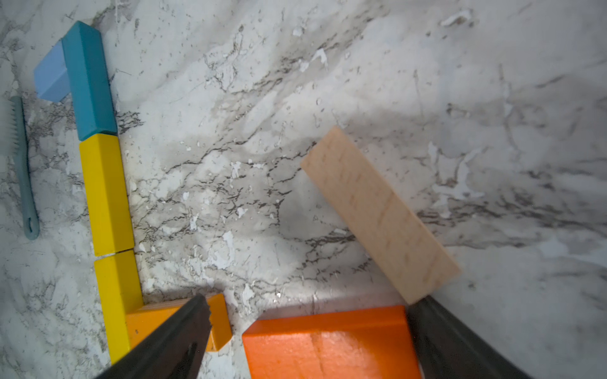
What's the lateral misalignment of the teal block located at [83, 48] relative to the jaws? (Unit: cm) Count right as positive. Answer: -18.5
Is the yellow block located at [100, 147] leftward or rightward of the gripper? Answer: left
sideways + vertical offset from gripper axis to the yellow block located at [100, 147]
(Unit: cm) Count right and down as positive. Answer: -16.6, -3.9
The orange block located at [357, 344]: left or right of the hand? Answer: right
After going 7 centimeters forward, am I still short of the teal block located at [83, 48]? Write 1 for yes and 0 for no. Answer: 1
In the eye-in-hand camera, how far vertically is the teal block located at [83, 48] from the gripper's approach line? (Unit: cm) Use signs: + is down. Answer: -10.6
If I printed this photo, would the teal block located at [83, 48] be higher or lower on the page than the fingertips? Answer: higher
